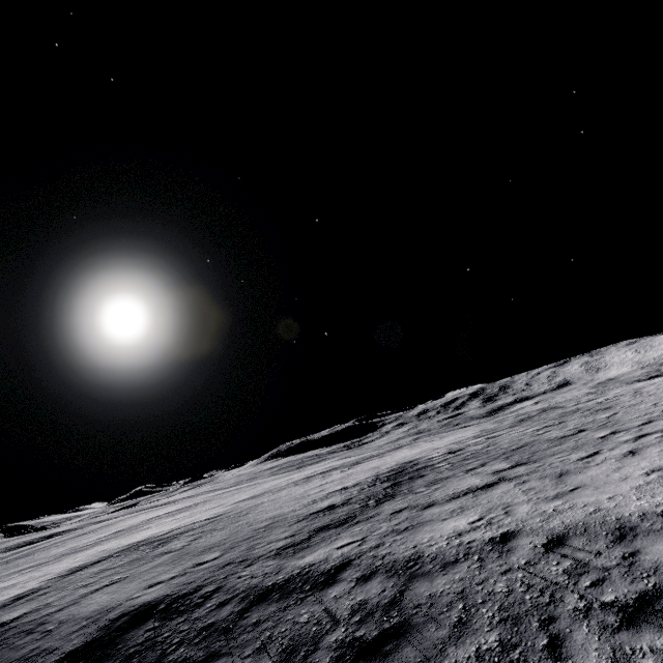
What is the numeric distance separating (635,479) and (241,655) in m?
9.66

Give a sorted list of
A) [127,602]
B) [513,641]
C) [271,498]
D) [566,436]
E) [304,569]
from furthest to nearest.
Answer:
1. [271,498]
2. [566,436]
3. [127,602]
4. [304,569]
5. [513,641]

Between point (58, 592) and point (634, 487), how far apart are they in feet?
74.6

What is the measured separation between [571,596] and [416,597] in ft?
8.74

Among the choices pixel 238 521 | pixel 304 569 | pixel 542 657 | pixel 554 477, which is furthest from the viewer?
pixel 238 521

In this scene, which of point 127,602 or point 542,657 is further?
point 127,602

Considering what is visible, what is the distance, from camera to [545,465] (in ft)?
37.0

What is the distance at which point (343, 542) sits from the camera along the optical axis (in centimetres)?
1025

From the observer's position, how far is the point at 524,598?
18.1 ft

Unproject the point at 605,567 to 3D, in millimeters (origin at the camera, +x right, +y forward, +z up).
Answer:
(4569, 5527, -3930)

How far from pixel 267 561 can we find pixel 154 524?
2770 cm

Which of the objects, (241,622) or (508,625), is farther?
(241,622)

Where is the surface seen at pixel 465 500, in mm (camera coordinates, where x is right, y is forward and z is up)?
(4202, 10383, -5305)

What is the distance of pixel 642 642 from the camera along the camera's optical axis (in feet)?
13.7

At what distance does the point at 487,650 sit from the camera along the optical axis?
16.0 ft

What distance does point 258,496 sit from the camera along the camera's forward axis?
1112 inches

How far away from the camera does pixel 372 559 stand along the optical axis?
27.3 feet

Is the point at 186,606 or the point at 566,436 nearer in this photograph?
the point at 186,606

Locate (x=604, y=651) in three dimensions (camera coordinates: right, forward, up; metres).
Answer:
(3.51, 4.26, -4.11)

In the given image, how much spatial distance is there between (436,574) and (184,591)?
825 cm

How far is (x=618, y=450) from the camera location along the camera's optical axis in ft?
34.0

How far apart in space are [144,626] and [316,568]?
510 centimetres

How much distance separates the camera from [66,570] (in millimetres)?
20281
